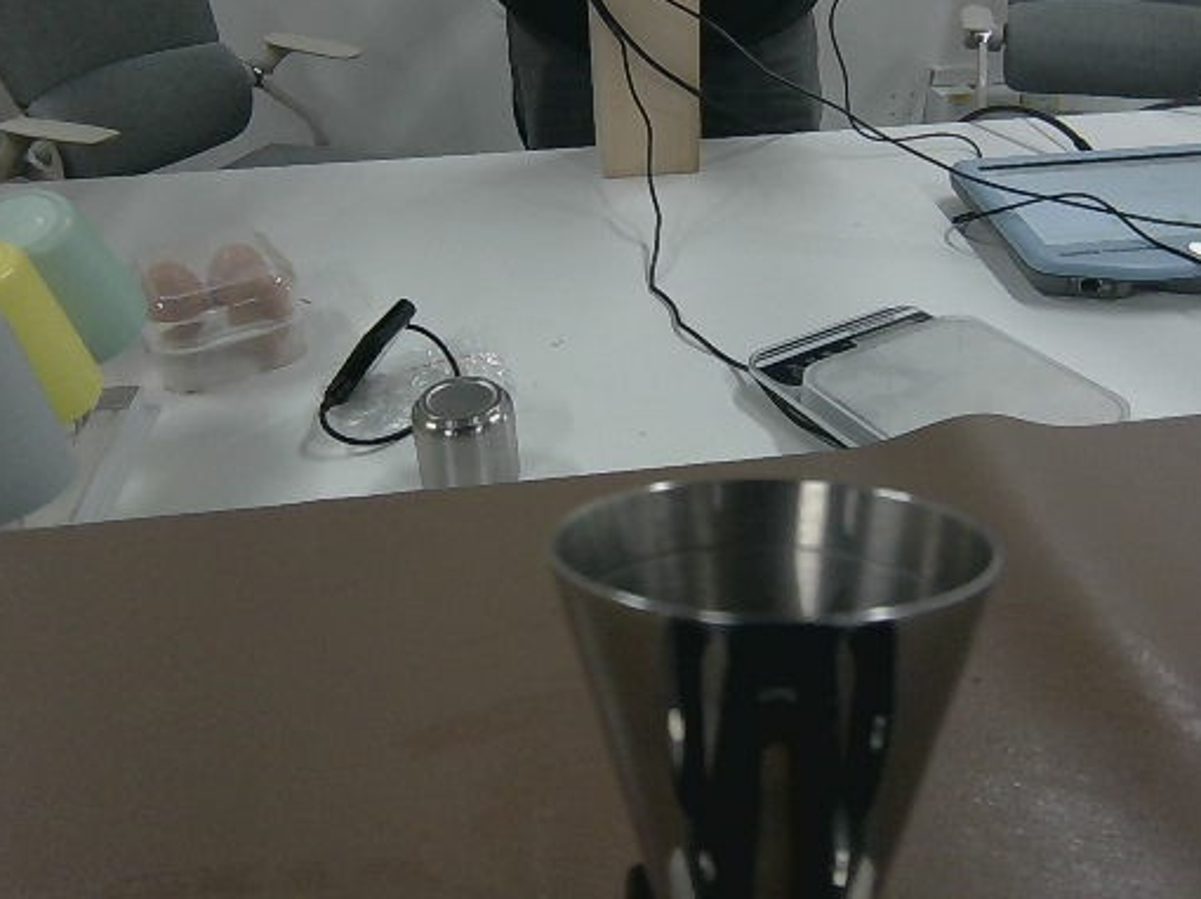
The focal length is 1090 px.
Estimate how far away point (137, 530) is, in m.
0.43
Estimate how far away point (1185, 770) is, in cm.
33.3
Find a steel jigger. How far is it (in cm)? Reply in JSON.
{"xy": [775, 667], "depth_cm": 18.0}
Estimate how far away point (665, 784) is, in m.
0.19
